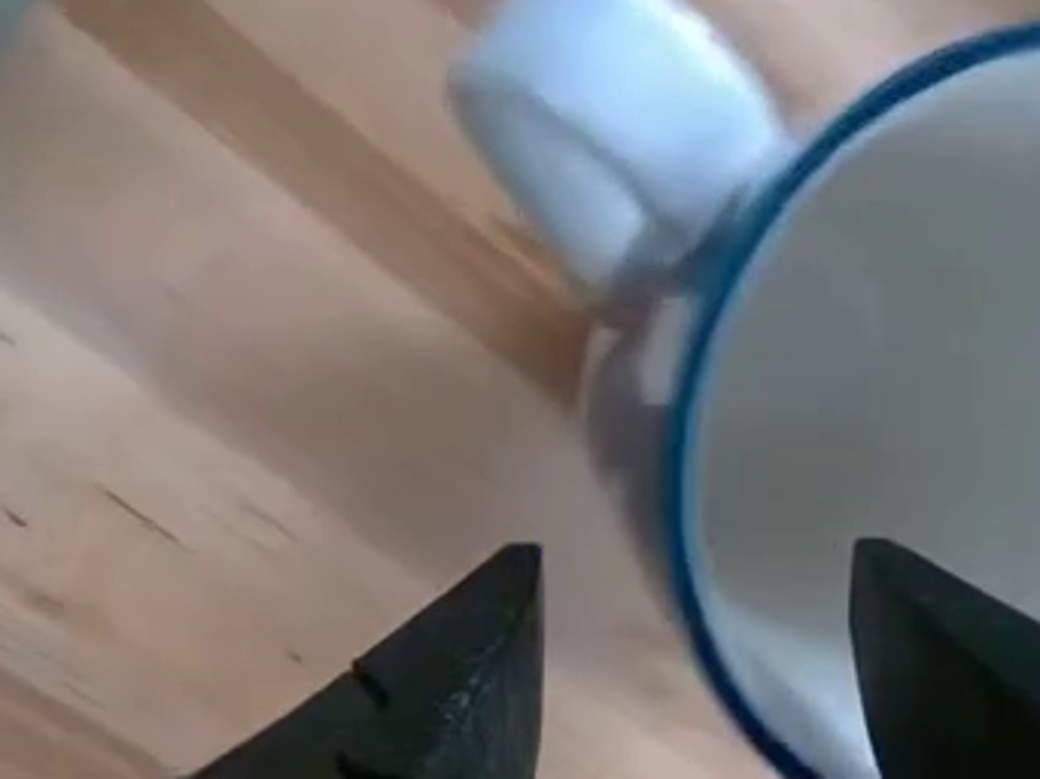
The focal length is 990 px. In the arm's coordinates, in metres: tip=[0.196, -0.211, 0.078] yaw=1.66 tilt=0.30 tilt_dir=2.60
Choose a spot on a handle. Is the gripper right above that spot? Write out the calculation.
Handle: at (600, 86)
Going straight down, the gripper lands at: (583, 454)
Offset right in the picture ≈ -0.010 m
Offset up in the picture ≈ 0.054 m
Picture right, in the arm's axes = (cos(yaw), sin(yaw)) = (cos(1.66), sin(1.66)) = (-0.089, 0.996)
Picture up, in the arm's axes = (-sin(yaw), cos(yaw)) = (-0.996, -0.089)
Move = offset right × picture right + offset up × picture up = -0.010 × (-0.089, 0.996) + 0.054 × (-0.996, -0.089) = (-0.053, -0.015) m
Goal = tip + move = (0.196, -0.211) + (-0.053, -0.015) = (0.143, -0.226) m
Distance to move = √((-0.053)² + (-0.015)²) = 0.055 m
Lined up (within 0.02 m)? 0.055 ≥ 0.02, so no
